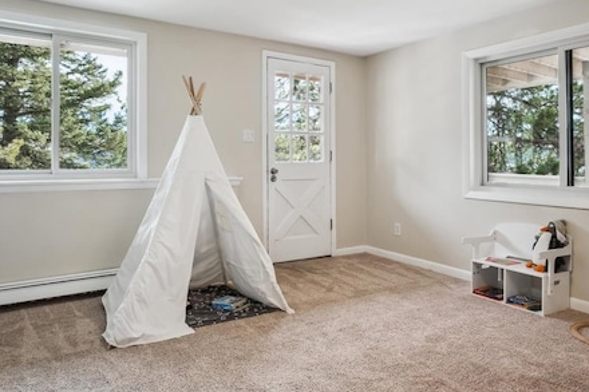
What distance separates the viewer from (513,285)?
133 inches

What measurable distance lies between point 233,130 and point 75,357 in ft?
7.76

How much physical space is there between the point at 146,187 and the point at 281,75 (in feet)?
5.75

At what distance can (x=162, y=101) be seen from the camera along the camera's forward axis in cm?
394

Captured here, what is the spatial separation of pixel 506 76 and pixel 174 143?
111 inches

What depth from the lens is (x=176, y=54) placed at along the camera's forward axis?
13.1 ft

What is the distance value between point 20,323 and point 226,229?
1387 mm

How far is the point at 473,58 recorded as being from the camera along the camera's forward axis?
12.7 feet

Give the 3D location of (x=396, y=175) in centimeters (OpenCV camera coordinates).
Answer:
(105, -21, 476)

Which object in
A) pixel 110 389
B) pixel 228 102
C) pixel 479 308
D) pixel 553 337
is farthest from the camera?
pixel 228 102

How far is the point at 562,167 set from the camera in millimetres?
3352

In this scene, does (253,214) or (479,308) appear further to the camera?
(253,214)

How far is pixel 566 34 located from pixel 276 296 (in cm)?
271

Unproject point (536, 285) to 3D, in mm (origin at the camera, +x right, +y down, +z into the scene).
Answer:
(1769, 651, 3439)

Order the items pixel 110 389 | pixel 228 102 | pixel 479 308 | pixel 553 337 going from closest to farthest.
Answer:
pixel 110 389 < pixel 553 337 < pixel 479 308 < pixel 228 102

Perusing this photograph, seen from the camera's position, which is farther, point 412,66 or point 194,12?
point 412,66

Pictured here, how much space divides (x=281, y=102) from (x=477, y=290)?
2.47 meters

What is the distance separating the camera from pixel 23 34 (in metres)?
3.47

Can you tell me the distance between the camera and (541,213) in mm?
3409

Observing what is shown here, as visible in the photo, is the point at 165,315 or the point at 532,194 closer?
the point at 165,315

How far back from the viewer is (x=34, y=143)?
140 inches

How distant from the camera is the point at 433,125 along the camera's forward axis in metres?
4.28

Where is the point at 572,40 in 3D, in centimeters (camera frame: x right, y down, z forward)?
(197, -110, 320)
